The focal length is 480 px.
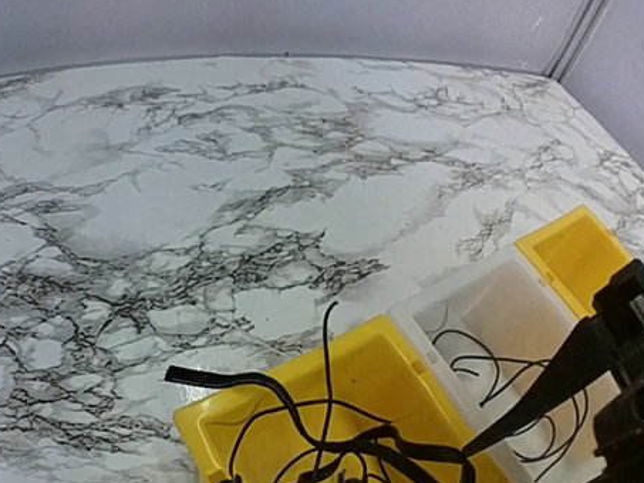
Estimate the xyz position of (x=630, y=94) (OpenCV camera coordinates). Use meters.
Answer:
(0.540, -0.255, 0.695)

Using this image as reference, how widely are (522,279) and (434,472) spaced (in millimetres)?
139

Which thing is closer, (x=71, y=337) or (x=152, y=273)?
(x=71, y=337)

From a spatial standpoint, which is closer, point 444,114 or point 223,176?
point 223,176

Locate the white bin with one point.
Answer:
(469,306)

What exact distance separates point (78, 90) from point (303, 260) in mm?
295

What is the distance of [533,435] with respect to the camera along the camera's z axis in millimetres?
303

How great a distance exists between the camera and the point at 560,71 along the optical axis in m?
0.805

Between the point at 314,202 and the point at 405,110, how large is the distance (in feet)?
0.698

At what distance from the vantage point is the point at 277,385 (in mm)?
201

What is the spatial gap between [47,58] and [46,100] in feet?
0.280

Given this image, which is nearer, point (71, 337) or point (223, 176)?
point (71, 337)

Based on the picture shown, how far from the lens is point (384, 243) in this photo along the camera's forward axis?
39.0 centimetres

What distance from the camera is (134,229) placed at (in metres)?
0.337

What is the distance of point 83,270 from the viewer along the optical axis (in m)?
0.302

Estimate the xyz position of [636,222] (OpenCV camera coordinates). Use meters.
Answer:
(0.412, -0.027, 0.539)

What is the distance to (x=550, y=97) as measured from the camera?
0.713m

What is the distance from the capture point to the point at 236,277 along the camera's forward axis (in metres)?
0.333
